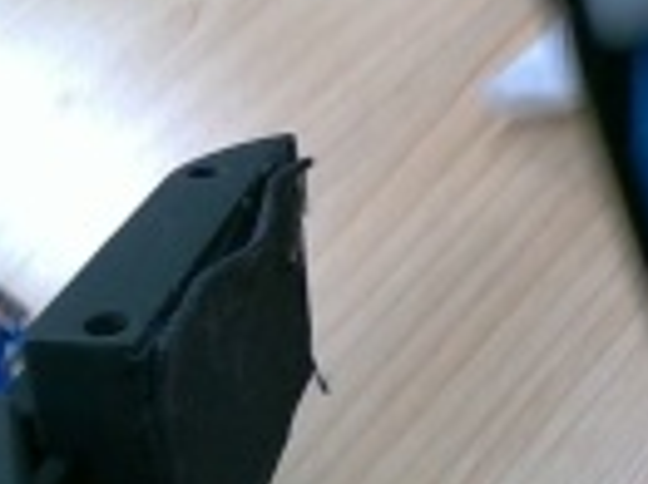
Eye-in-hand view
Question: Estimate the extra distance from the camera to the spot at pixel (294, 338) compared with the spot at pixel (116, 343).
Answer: Roughly 0.028m.

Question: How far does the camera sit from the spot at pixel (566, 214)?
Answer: Roughly 0.201m.

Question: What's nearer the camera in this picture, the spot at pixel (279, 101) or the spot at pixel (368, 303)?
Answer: The spot at pixel (368, 303).

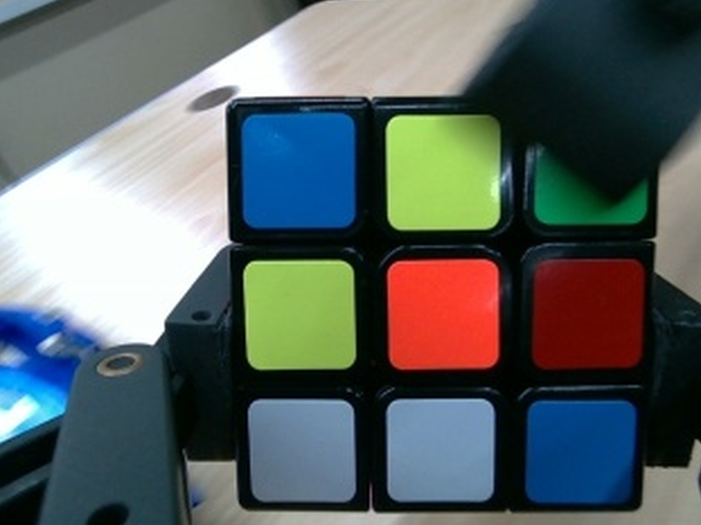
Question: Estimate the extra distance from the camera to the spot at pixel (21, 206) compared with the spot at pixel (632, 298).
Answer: Roughly 0.341m.

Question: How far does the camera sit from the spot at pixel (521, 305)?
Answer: Roughly 0.067m.

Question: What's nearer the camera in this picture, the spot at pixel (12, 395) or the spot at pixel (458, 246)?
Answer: The spot at pixel (458, 246).

